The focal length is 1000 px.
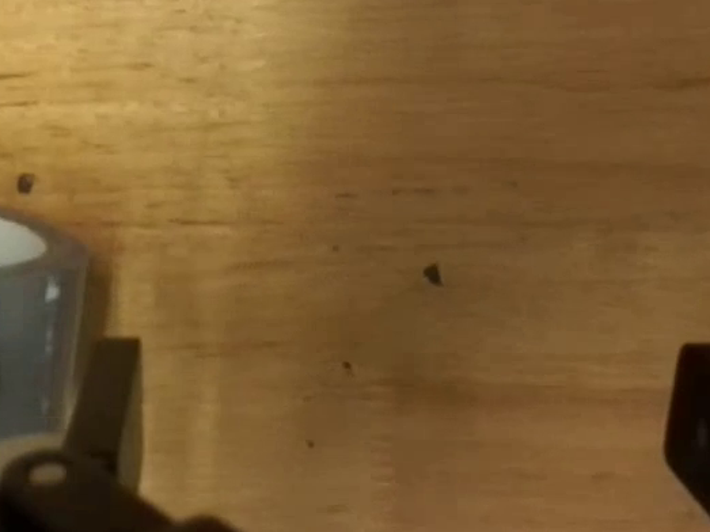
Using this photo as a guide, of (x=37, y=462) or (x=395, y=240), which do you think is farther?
(x=395, y=240)

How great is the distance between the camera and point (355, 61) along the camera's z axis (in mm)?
214

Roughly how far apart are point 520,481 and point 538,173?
0.070 m

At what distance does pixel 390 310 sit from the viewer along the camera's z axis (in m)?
0.224

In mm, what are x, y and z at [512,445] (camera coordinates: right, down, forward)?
(34, 40, 231)

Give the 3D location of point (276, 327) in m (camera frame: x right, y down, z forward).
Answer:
(-0.018, 0.014, 0.224)

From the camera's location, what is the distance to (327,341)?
0.225 m

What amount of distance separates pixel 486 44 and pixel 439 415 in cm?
8.2

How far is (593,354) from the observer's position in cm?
22.8

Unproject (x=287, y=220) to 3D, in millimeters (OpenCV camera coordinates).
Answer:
(-15, -10, 219)

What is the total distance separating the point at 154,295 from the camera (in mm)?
221

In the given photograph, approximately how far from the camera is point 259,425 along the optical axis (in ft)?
0.747

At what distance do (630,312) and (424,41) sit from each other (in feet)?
0.243

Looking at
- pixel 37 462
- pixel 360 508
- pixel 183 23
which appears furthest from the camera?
pixel 360 508

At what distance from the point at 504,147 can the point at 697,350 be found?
0.071 metres

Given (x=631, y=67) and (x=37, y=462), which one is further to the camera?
(x=631, y=67)

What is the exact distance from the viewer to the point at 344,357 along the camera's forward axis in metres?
0.226

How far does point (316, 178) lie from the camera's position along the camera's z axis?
0.716 feet

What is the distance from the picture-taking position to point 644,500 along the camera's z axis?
9.22 inches

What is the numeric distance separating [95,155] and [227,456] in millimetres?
75

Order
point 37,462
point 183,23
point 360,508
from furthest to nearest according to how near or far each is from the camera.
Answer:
point 360,508
point 183,23
point 37,462

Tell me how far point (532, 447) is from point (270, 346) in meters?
0.063

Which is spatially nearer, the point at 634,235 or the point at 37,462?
the point at 37,462
